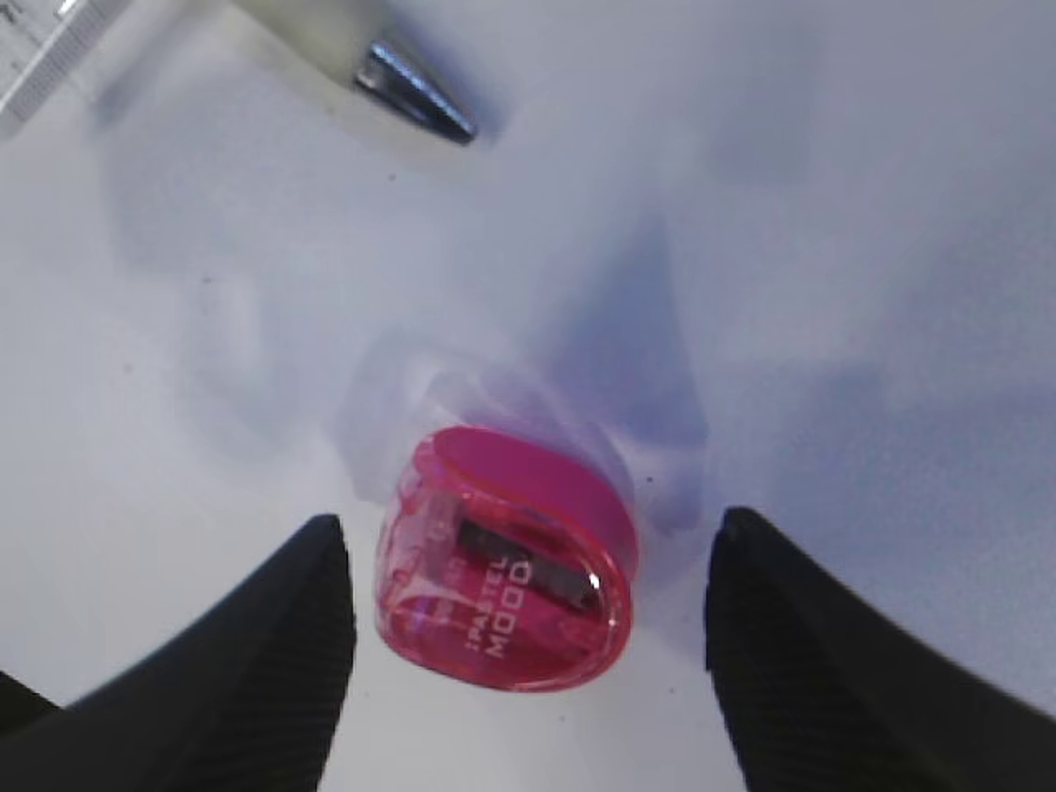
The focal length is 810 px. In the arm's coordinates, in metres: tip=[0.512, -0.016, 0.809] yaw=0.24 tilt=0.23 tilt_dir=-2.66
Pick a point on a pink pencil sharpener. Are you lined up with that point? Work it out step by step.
Pink pencil sharpener: pixel (504, 583)
Spot straight below the gripper: (523, 534)
Gap right in the image ~ -0.002 m
Gap up in the image ~ -0.006 m
Image right, in the arm's axes = (cos(yaw), sin(yaw)) = (cos(0.24), sin(0.24)) = (0.971, 0.238)
Image up, in the arm's axes = (-sin(yaw), cos(yaw)) = (-0.238, 0.971)
Move = gap right * image right + gap up * image up = -0.002 * (0.971, 0.238) + (-0.006) * (-0.238, 0.971) = (-0.001, -0.006) m
Target = tip + move = (0.512, -0.016) + (-0.001, -0.006) = (0.511, -0.022) m
Length of the move = sqrt((-0.001)**2 + (-0.006)**2) = 0.006 m
Lined up (within 0.02 m)? 0.006 < 0.02, so yes
